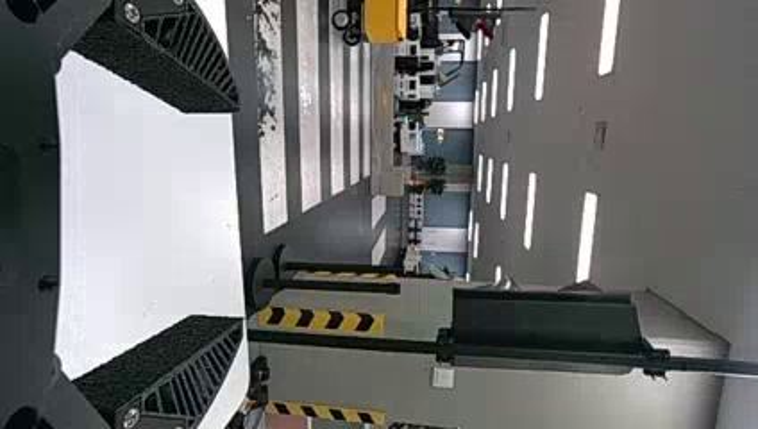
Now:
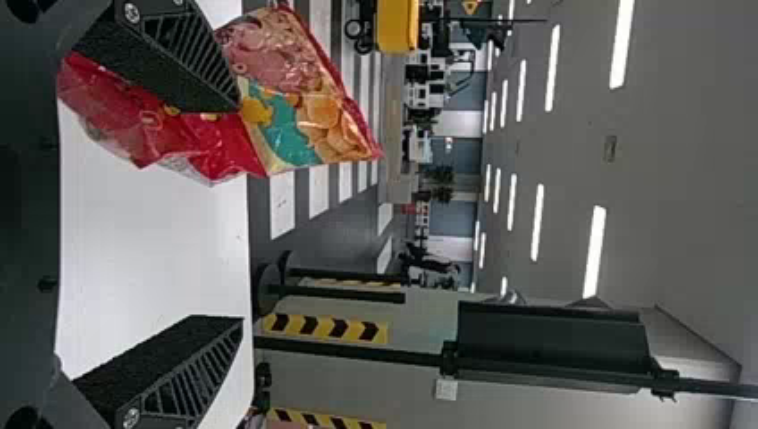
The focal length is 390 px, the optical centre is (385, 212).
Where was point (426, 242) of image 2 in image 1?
[420, 233]
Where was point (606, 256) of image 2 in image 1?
[598, 242]
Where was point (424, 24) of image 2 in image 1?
[413, 14]
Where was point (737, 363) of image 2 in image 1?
[726, 342]
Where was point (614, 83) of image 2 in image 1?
[602, 69]
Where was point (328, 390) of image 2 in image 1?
[325, 382]
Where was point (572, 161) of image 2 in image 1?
[563, 149]
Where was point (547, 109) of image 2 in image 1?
[538, 98]
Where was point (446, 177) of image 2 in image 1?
[438, 169]
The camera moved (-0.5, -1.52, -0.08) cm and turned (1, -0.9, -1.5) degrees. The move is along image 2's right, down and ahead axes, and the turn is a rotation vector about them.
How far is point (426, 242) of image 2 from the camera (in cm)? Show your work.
Match in image 1: (420, 233)
Lens distortion: small
Corrected for the turn = (420, 233) rotated by (-1, 0.9, 1.5) degrees = (426, 241)
Disparity in y = 241 - 242 = -1 px, too small to triangulate
Estimated depth ~ 1216.5 cm
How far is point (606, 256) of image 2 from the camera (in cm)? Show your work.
Match in image 1: (598, 242)
Lens distortion: small
Corrected for the turn = (598, 242) rotated by (-1, 0.9, 1.5) degrees = (605, 255)
Disparity in x = 605 - 606 = -1 px, too small to triangulate
Estimated depth ~ 368.6 cm
